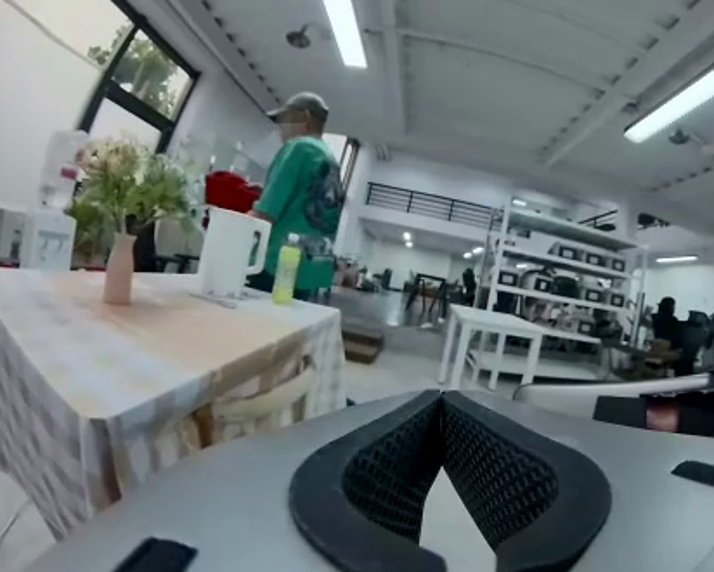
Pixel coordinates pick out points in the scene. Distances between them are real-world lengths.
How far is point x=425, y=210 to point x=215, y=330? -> approximately 4.17 meters
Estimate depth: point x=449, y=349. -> approximately 2.26 meters
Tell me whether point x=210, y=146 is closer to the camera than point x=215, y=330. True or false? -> false
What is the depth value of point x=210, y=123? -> approximately 2.53 meters
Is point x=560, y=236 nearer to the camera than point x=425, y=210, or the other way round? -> point x=560, y=236
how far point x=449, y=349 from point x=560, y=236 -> approximately 1.88 meters
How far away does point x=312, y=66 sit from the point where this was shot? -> approximately 2.33 meters
